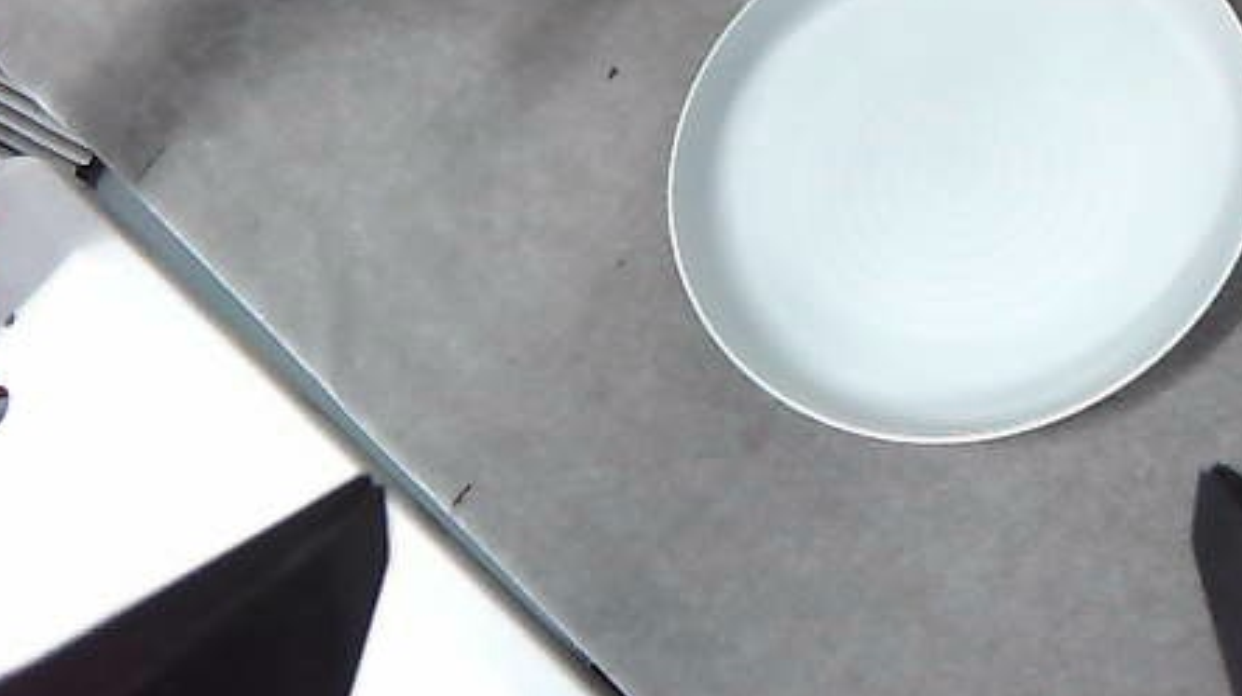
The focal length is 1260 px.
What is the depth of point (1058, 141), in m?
0.390
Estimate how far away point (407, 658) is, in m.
0.401
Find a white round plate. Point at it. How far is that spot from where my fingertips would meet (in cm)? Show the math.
Where the fingertips would meet: at (801, 511), depth ~ 12.3 cm
White round plate: at (972, 155), depth ~ 39.9 cm
Ahead = object depth - fingertip depth = 39.9 - 12.3 = 27.6 cm
Right of the fingertips ~ 5.6 cm
Down from the fingertips ~ -4.7 cm
Straight-line distance = sqrt(ahead**2 + right**2 + down**2) = sqrt(27.6**2 + 5.6**2 + (-4.7)**2) = 28.6 cm
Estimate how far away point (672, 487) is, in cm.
39.4
